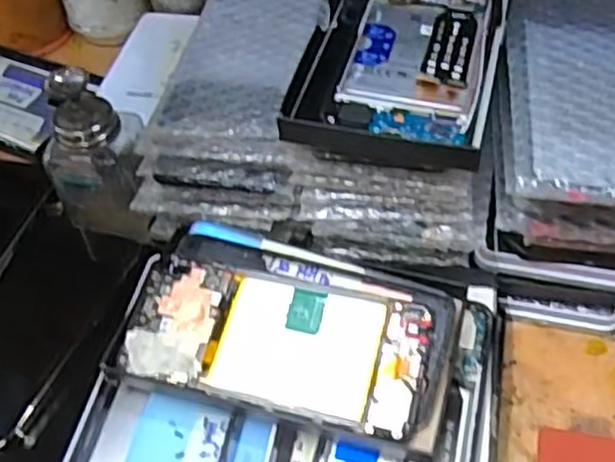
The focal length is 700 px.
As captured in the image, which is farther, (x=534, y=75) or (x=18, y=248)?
(x=18, y=248)

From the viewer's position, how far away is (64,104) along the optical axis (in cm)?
41.6

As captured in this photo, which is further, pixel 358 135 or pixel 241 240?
pixel 241 240

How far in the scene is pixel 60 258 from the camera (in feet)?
1.518

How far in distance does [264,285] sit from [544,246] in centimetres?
15.3

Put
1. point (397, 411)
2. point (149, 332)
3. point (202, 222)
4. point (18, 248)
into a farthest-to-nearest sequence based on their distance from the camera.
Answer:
point (18, 248)
point (202, 222)
point (149, 332)
point (397, 411)

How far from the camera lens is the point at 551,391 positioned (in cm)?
39.0

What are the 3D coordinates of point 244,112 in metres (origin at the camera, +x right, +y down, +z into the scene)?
(-0.033, -0.063, 0.371)

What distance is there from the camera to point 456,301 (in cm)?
36.4

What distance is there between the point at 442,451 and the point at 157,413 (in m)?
0.146

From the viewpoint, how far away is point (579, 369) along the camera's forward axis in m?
0.397

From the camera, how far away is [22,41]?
0.610 metres

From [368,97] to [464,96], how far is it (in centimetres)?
4.8

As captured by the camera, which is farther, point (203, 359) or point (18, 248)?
point (18, 248)

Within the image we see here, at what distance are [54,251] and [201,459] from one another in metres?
0.189

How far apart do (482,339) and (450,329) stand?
27 millimetres

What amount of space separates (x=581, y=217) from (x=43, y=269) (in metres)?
0.327

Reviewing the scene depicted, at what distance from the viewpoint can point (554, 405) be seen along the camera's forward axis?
1.263ft

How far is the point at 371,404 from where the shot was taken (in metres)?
0.335

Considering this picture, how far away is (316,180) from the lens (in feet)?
1.221

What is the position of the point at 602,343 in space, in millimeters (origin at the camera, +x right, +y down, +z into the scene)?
(173, 66, 404)

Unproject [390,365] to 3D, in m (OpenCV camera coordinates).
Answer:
(0.041, 0.066, 0.344)

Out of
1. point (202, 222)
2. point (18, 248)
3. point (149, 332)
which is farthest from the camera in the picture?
point (18, 248)
